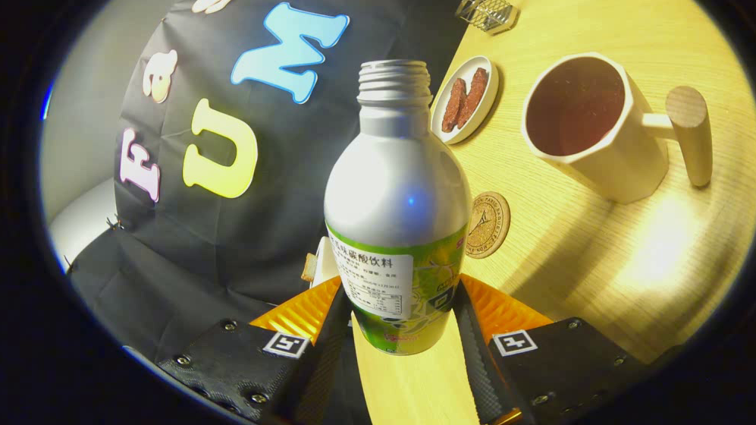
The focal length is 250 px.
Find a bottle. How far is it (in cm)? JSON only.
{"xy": [397, 190], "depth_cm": 8.2}
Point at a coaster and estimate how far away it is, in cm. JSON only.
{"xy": [491, 210], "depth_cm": 33.3}
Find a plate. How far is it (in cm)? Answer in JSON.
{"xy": [478, 62], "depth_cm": 48.8}
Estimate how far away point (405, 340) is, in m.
0.12
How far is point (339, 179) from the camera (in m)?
0.09
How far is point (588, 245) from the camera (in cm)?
18.6
